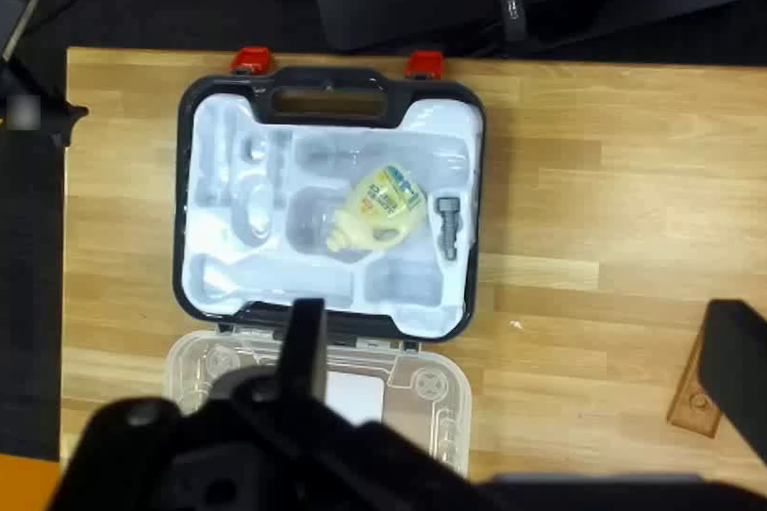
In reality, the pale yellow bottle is 61 mm wide.
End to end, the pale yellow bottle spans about 87 mm.
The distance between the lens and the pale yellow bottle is 599 mm.
